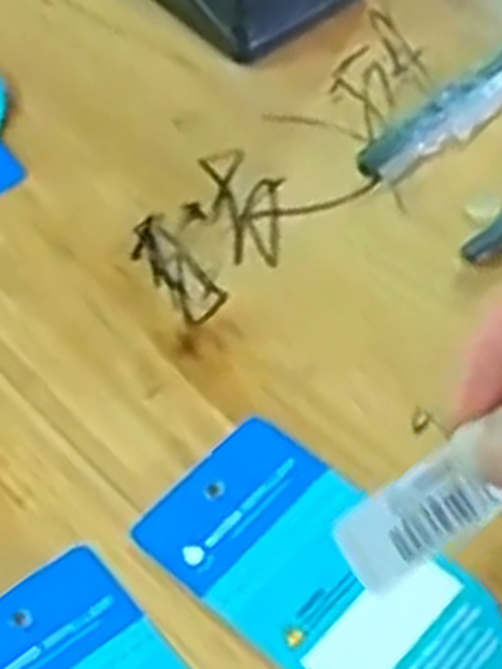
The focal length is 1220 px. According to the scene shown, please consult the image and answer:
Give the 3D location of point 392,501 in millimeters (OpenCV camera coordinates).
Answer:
(30, 36, 258)

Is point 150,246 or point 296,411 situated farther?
point 150,246

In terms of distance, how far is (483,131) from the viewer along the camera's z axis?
1.250ft

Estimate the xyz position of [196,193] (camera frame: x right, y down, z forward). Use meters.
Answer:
(-0.016, -0.043, 0.372)

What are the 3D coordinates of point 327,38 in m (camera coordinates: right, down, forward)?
(0.026, -0.100, 0.413)

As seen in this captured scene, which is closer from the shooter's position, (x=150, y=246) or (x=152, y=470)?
(x=152, y=470)

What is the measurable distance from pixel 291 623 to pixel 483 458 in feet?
0.216

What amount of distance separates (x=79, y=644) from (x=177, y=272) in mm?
114

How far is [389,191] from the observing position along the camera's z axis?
36.6cm

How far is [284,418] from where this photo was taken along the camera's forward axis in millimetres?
321

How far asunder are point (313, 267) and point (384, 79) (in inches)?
3.25

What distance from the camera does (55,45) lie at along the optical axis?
0.413m

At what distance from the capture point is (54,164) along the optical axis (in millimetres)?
383

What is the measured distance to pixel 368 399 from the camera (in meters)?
0.322

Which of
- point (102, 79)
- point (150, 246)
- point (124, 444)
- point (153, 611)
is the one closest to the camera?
point (153, 611)

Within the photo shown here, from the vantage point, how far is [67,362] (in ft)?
1.109

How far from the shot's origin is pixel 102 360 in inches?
13.31

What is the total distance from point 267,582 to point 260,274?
9.7cm

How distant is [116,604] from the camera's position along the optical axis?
29.3cm

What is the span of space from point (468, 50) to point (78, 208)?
14.0 centimetres

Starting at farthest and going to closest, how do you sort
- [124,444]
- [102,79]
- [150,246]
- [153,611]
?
[102,79] → [150,246] → [124,444] → [153,611]

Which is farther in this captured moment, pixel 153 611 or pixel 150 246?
pixel 150 246

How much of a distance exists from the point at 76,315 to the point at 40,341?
0.013m
